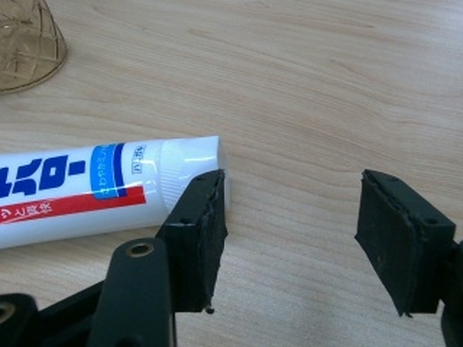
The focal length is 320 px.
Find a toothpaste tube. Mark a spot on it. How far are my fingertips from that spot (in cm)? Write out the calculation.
Where the fingertips would meet: pixel (290, 191), depth: about 11.2 cm
Toothpaste tube: pixel (41, 197), depth: about 13.3 cm
Ahead = object depth - fingertip depth = 13.3 - 11.2 = 2.1 cm
Right of the fingertips: about -10.4 cm
Down from the fingertips: about 0.4 cm
Straight-line distance = sqrt(ahead^2 + right^2 + down^2) = sqrt(2.1^2 + (-10.4)^2 + 0.4^2) = 10.6 cm
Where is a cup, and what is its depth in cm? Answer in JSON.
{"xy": [12, 41], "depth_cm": 19.7}
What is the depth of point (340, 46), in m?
0.246
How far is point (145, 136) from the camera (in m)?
0.190
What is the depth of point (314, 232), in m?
0.159
